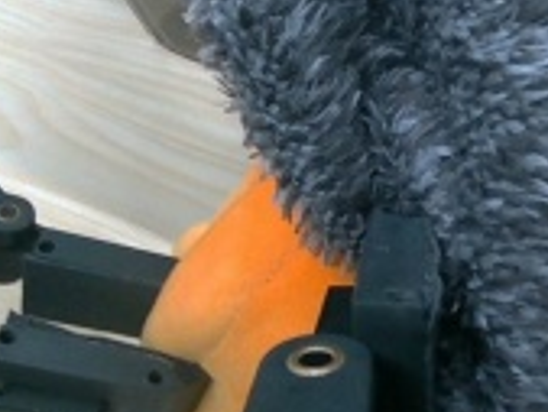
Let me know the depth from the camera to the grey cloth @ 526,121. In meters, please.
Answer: Somewhere near 0.08 m.
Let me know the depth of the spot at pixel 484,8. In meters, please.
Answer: Somewhere near 0.08 m.
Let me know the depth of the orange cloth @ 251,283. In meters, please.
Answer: Somewhere near 0.12 m.
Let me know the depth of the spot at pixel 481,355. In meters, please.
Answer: Somewhere near 0.08 m.
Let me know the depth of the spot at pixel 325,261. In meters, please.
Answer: Somewhere near 0.11 m.
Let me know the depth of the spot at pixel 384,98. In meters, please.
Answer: Somewhere near 0.09 m.
